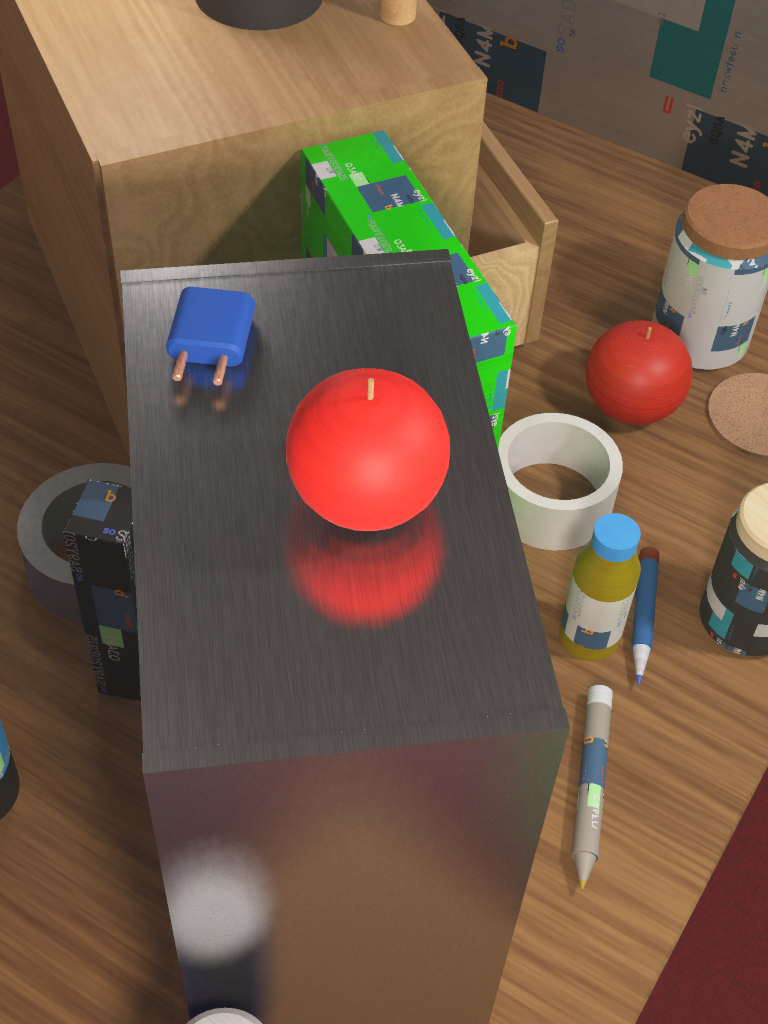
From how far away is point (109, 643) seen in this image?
0.927 m

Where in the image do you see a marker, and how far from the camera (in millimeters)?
[592,781], 936 millimeters

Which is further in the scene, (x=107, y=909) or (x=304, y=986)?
(x=107, y=909)

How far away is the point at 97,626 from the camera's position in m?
0.914

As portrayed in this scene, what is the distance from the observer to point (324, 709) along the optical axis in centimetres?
57.1

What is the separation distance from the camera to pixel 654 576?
1045mm

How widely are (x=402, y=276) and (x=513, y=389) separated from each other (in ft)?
1.493

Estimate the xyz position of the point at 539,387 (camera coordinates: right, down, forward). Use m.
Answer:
(0.127, -0.102, 1.177)

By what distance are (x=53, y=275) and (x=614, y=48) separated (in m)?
0.545

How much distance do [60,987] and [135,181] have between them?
1.595 feet

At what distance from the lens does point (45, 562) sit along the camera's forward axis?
989 mm

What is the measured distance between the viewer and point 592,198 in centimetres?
133.0

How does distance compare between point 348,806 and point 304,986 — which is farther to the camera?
point 304,986

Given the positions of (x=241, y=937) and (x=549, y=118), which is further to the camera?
(x=549, y=118)

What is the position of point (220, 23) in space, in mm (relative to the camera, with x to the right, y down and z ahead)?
(-109, -325, 960)

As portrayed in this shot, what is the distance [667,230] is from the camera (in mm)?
1306

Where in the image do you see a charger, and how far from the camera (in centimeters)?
(210, 329), 68.0 centimeters

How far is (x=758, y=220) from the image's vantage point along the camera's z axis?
111.0 centimetres

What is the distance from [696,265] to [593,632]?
318mm
